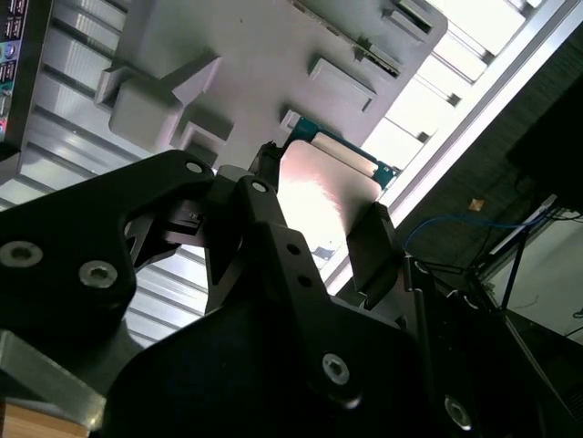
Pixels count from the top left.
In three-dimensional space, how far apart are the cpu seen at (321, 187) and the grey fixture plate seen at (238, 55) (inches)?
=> roughly 7.5 inches
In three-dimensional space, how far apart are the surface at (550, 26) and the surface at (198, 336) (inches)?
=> roughly 13.7 inches
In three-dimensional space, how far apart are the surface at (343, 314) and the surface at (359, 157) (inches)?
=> roughly 3.4 inches
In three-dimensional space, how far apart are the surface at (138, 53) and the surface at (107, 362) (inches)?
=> roughly 11.5 inches
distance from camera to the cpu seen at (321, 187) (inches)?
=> roughly 5.8 inches
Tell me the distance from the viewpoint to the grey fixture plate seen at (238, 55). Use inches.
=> roughly 11.3 inches
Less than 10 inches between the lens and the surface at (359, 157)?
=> yes
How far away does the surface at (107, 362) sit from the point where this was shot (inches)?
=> roughly 2.4 inches
